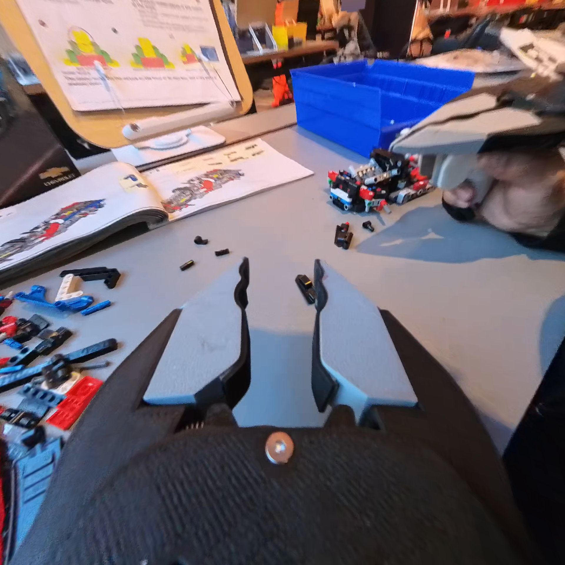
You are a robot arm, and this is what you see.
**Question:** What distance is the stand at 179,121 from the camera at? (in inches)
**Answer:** about 16.2 in

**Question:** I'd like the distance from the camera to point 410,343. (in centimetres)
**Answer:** about 7.9 cm

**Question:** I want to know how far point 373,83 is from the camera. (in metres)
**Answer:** about 0.571 m

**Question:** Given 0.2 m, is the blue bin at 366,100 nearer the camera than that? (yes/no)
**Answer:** no

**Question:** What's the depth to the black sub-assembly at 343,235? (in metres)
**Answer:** about 0.277 m

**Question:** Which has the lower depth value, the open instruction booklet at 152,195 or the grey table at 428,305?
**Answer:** the grey table

